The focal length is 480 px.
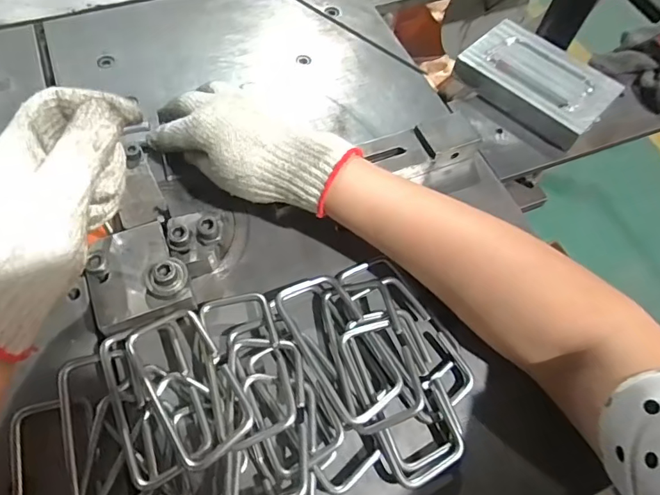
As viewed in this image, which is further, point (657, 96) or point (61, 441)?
point (657, 96)

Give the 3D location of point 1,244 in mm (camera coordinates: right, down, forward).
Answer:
(-170, -2, 243)

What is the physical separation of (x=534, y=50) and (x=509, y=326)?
0.321 meters

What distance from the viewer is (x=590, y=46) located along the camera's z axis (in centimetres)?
84.5

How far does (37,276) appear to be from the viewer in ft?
0.848

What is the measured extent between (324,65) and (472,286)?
0.295 metres

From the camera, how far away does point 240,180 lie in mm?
355

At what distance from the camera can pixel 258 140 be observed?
35.1 centimetres

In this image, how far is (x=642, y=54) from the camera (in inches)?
20.75

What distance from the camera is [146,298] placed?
1.089ft

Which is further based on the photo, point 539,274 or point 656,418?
point 539,274

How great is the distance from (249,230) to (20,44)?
32.8 cm

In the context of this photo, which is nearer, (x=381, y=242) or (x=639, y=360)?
(x=639, y=360)

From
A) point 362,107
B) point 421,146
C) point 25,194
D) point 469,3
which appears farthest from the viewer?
point 469,3

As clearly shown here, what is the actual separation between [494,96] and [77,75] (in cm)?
41.9

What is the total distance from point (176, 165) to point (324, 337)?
0.661 ft

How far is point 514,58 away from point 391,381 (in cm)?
35.3

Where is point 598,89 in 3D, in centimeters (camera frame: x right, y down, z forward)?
(27.2, -16.0, 48.5)

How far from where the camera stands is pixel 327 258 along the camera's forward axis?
0.393 m

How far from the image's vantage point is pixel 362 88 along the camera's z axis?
0.488 m

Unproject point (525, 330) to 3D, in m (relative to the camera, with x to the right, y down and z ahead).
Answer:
(0.128, 0.055, 0.318)

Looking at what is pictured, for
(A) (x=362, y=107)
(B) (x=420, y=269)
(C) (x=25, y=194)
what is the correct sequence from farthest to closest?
(A) (x=362, y=107)
(B) (x=420, y=269)
(C) (x=25, y=194)

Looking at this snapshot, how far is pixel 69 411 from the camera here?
0.312 metres
